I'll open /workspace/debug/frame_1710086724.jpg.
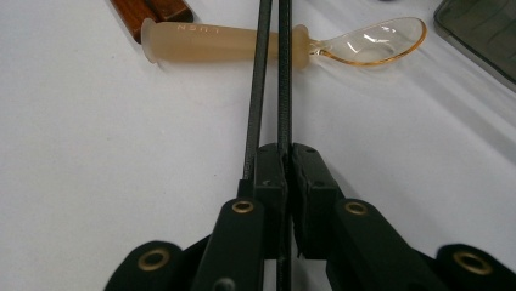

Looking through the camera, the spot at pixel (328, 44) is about 12.9 cm away.
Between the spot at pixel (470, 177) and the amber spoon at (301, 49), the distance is 9.0 cm.
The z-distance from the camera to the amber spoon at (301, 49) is 12.3 cm.
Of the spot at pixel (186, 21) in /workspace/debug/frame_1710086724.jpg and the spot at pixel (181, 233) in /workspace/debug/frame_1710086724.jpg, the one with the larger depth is the spot at pixel (186, 21) in /workspace/debug/frame_1710086724.jpg.
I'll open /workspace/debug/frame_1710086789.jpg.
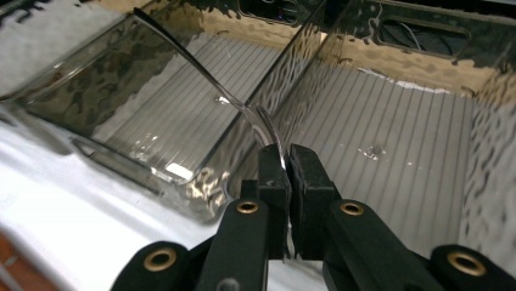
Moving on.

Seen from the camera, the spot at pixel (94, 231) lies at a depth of 21.5 cm.
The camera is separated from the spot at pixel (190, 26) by 34.9 cm.
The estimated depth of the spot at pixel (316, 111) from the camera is 27.7 cm.
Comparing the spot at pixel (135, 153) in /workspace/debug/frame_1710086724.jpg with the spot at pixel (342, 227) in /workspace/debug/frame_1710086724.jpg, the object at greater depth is the spot at pixel (135, 153) in /workspace/debug/frame_1710086724.jpg.
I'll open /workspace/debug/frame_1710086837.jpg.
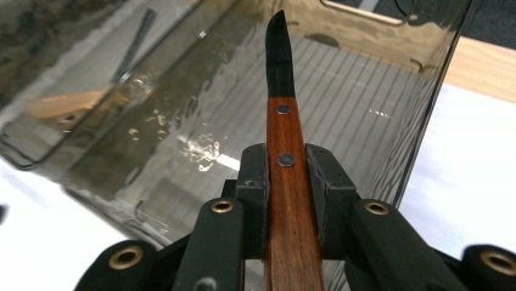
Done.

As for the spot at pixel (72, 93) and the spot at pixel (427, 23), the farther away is the spot at pixel (72, 93).
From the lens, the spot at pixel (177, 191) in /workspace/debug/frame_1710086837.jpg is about 21.0 cm away.
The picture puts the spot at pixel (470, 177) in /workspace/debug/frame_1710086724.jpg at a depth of 10.8 cm.
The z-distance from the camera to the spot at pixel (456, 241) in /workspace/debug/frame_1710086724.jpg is 9.9 cm.
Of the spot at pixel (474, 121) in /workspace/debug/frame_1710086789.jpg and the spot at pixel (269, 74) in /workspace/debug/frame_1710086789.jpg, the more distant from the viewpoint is the spot at pixel (474, 121) in /workspace/debug/frame_1710086789.jpg.
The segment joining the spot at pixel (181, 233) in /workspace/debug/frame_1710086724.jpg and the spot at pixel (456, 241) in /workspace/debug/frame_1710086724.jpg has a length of 10.6 cm.
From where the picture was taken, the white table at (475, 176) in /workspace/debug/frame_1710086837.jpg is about 19.6 cm away.
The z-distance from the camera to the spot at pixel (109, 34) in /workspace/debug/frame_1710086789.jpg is 25.7 cm.
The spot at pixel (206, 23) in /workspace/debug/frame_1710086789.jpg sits 36.6 cm from the camera.
